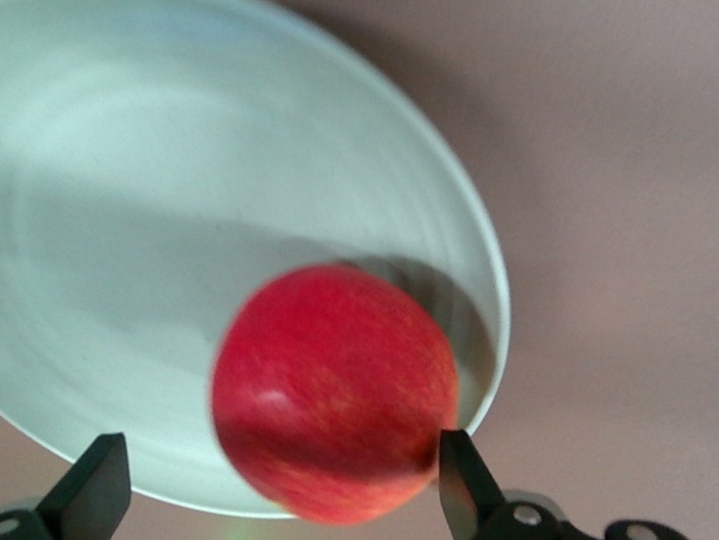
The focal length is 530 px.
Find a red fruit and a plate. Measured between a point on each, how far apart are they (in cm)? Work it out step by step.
Red fruit: pixel (334, 394), depth ~ 13.4 cm
Plate: pixel (120, 141), depth ~ 17.1 cm
Difference in the image plane ~ 10.0 cm
Depth difference = 17.1 - 13.4 = 3.7 cm
Total distance = sqrt(difference in the image plane**2 + depth difference**2) = sqrt(10.0**2 + 3.7**2) = 10.7 cm
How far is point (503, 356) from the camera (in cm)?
16.3
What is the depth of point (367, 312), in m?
0.142
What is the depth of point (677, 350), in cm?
18.1
